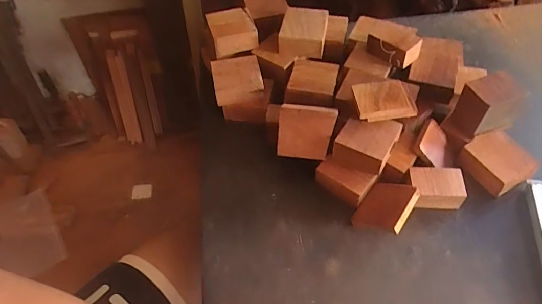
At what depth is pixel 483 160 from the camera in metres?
0.448

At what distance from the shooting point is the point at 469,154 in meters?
0.455

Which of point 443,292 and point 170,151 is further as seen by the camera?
point 170,151

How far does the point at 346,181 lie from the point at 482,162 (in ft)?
0.508

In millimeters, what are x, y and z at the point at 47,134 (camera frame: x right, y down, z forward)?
(-894, -69, 1651)

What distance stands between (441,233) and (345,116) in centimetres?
15.9

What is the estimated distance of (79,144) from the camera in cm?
166.7

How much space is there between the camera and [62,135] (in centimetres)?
166.4

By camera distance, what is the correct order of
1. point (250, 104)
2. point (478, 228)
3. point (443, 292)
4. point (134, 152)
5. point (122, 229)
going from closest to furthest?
1. point (443, 292)
2. point (478, 228)
3. point (250, 104)
4. point (122, 229)
5. point (134, 152)

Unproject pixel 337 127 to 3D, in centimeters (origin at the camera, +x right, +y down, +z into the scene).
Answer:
(7.3, -2.7, 44.5)

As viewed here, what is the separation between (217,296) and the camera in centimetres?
39.1

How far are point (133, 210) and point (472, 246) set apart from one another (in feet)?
4.219

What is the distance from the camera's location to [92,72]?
1.692 m

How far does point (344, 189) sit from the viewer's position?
43.5 centimetres

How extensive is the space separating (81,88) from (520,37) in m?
1.634

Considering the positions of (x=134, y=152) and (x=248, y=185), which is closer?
(x=248, y=185)

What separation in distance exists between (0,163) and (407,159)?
1543mm

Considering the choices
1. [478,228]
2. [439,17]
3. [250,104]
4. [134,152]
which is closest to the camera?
[478,228]

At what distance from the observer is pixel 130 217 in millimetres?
1471

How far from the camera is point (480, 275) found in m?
0.391

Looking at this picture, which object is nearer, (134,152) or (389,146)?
(389,146)

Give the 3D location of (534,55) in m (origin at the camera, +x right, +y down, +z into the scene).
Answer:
(0.387, -0.141, 0.595)

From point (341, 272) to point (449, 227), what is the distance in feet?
0.418
